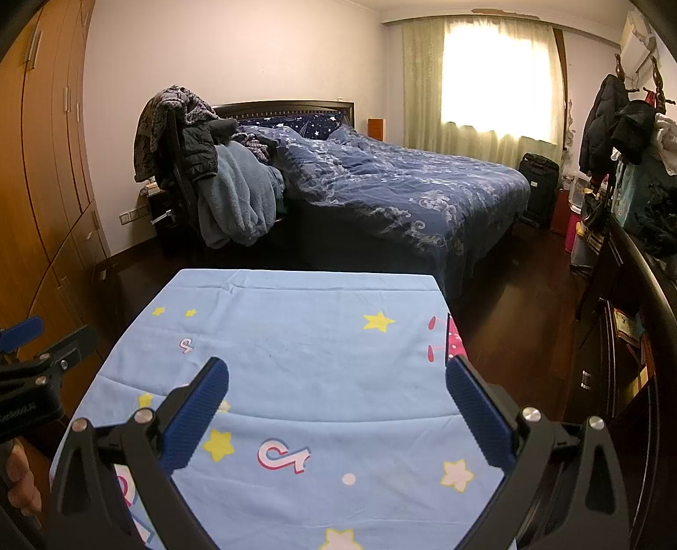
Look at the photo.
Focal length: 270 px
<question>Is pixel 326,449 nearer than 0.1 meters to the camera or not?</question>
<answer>No</answer>
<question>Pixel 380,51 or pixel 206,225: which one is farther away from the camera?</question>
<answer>pixel 380,51</answer>
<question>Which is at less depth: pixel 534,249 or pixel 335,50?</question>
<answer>pixel 534,249</answer>
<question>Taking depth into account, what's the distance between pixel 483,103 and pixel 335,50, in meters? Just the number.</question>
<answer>1.79</answer>
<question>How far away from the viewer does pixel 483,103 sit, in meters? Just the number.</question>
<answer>2.30</answer>
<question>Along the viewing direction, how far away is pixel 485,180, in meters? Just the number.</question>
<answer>1.02</answer>
